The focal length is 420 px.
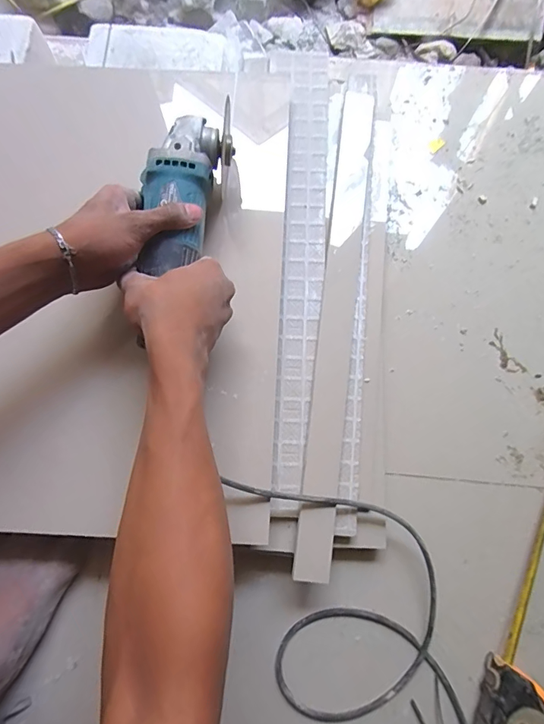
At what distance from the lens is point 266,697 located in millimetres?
466

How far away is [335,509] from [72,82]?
63.8 centimetres

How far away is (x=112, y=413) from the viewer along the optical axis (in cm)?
47.0

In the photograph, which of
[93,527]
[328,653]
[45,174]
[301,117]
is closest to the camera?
[93,527]

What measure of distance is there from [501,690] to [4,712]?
20.99 inches

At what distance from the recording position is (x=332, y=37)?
74.7 centimetres

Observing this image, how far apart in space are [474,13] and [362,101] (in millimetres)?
356

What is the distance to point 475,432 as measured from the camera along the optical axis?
1.744 ft

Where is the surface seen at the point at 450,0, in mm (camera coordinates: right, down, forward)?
(303, -616, 723)

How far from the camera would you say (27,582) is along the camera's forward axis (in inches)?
18.25

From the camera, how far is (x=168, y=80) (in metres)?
0.559

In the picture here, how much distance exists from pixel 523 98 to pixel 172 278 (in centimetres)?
59.3

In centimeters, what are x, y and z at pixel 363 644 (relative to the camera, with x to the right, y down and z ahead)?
(10.4, 32.3, 48.4)

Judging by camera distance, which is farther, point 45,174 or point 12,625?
point 45,174

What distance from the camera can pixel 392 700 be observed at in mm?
469

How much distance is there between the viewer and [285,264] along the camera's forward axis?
516 mm

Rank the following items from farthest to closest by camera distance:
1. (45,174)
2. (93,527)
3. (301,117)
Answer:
(45,174)
(301,117)
(93,527)

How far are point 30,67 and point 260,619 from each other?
2.435ft

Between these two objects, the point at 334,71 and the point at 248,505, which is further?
the point at 334,71

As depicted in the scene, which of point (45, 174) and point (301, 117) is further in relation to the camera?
point (45, 174)

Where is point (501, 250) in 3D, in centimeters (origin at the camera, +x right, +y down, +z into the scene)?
(31.0, -15.0, 57.3)

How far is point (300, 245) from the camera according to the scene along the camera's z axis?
0.523 metres

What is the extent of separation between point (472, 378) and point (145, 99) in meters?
0.583
